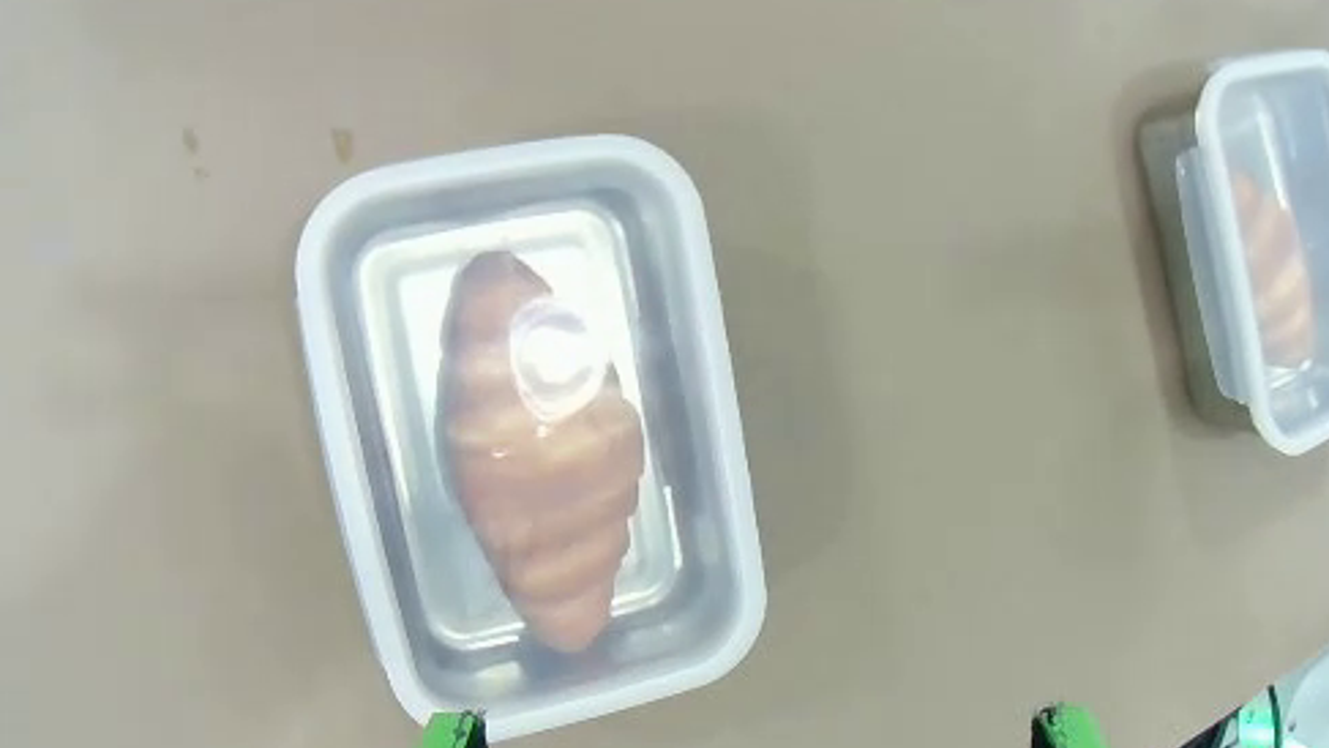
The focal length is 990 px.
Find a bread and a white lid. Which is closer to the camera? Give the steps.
Bread: at (544, 438), depth ≈ 36.7 cm
White lid: at (1278, 178), depth ≈ 47.3 cm
Depths: 36.7 < 47.3
Answer: bread
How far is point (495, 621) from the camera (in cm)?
37.2
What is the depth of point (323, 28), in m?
0.321
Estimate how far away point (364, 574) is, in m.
0.333
